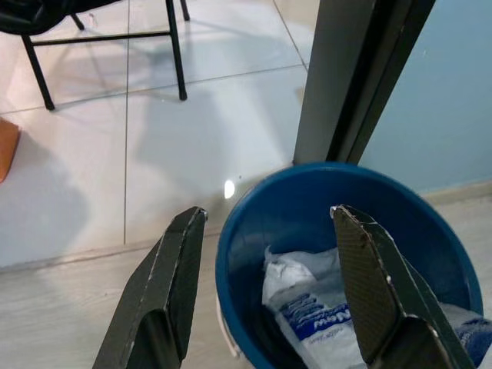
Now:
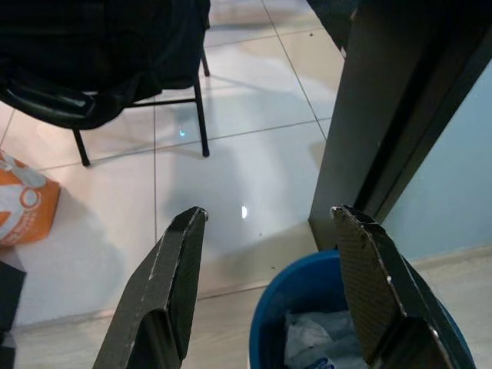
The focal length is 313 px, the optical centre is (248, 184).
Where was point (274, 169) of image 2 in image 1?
[256, 112]
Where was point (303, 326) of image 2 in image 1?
[284, 265]
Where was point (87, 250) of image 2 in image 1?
[48, 194]
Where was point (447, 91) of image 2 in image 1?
out of view
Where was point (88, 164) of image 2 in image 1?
[52, 108]
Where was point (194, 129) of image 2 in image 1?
[171, 73]
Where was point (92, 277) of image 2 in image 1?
[54, 223]
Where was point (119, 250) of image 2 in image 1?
[84, 194]
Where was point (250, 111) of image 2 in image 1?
[232, 56]
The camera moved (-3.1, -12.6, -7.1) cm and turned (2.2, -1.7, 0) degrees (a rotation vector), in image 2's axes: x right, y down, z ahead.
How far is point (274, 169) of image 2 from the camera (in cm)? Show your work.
Same point in image 1: (256, 112)
Lens distortion: small
Corrected for the turn = (256, 112) rotated by (-2.2, 1.7, 0) degrees = (265, 124)
Shift in y = 124 − 169 = -45 px
Pixels from centre = 124 − 184 = -60 px
Depth = (focal length × move down − pixels from centre × move ahead) ÷ shift = (313 × (-12.6) − (-60) × (-7.1)) ÷ (-45) = (-3943.8 − 426) ÷ (-45) = -4369.8 ÷ (-45) = 97.1 cm
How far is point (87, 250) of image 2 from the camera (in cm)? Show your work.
Same point in image 1: (48, 194)
Lens distortion: small
Corrected for the turn = (48, 194) rotated by (-2.2, 1.7, 0) degrees = (60, 206)
Shift in y = 206 − 250 = -44 px
Pixels from centre = 206 − 184 = 22 px
Depth = (focal length × move down − pixels from centre × move ahead) ÷ shift = (313 × (-12.6) − 22 × (-7.1)) ÷ (-44) = (-3943.8 − (-156.2)) ÷ (-44) = -3787.6 ÷ (-44) = 86.1 cm
